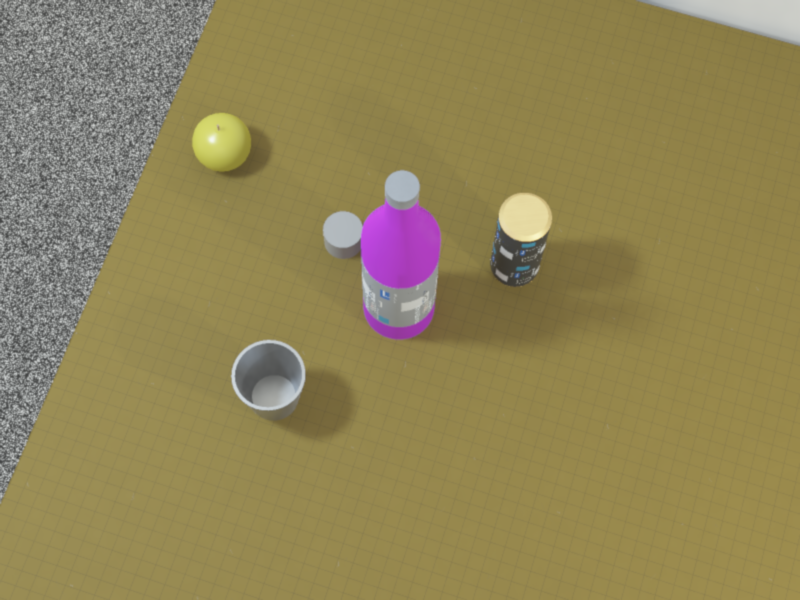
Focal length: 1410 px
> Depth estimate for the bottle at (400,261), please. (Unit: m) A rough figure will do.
1.3 m
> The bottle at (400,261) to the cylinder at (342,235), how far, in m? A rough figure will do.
0.2 m
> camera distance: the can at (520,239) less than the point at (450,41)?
yes
